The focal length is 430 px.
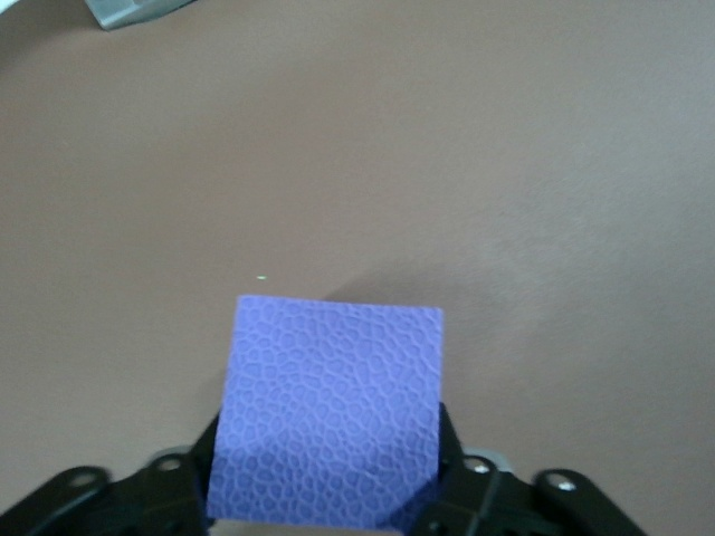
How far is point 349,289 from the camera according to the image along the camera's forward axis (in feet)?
0.62

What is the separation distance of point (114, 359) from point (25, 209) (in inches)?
3.47

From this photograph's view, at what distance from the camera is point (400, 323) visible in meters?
0.12

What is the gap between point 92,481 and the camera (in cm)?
10.2

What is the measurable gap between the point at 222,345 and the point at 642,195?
0.20m

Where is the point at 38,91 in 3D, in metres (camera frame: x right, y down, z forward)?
(-0.166, -0.094, 0.221)

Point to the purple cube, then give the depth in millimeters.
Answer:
(331, 408), 118 millimeters

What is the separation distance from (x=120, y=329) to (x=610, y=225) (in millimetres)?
222

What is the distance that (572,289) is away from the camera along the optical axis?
0.19m

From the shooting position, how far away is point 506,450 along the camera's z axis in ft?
0.55

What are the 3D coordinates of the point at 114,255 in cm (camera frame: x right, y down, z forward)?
(-11.2, -0.8, 19.5)

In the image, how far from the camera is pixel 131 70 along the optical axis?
223 millimetres

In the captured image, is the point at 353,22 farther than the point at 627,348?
Yes

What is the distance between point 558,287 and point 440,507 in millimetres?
127

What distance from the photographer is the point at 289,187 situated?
20.3cm

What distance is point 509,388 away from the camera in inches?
6.90

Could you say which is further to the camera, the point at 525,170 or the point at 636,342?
the point at 525,170

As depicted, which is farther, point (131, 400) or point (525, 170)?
point (525, 170)
